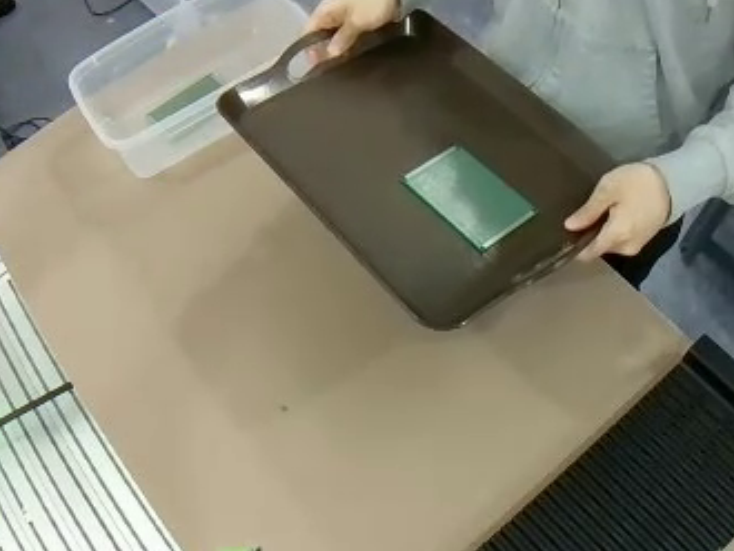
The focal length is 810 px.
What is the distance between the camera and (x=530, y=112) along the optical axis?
33.58 inches

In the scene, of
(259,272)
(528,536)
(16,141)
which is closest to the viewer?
(528,536)

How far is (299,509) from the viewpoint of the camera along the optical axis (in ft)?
2.70

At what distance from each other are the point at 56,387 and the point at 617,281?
76.2 cm

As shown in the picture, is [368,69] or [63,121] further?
[63,121]

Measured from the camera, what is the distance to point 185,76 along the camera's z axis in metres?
1.19

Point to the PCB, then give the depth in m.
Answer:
[470, 196], 0.791 m

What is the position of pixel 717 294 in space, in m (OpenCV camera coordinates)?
(0.877, 0.038, 1.872)

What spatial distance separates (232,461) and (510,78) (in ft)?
1.72

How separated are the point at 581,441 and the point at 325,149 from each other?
415mm

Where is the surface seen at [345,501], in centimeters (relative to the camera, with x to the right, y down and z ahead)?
(-2.5, 23.8, 82.2)

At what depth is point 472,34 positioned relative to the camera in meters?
2.41

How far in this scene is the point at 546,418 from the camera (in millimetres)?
845

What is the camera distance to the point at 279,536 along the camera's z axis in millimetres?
809

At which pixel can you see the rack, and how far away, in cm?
(592, 541), 74.8 cm

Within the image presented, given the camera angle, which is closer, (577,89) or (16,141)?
(577,89)

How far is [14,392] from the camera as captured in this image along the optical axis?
108.9 centimetres

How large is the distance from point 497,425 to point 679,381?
20.9 cm

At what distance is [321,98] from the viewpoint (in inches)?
34.69
